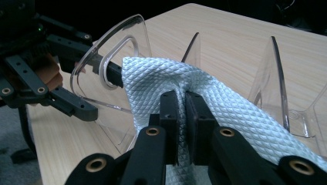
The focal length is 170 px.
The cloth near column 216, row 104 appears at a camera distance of 10.0 cm.
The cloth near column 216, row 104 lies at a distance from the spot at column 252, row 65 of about 29.1 cm.
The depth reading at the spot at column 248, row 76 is 31.8 cm.
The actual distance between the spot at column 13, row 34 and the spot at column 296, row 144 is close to 23.2 cm.
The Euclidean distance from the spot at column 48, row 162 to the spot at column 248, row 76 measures 36.3 cm.
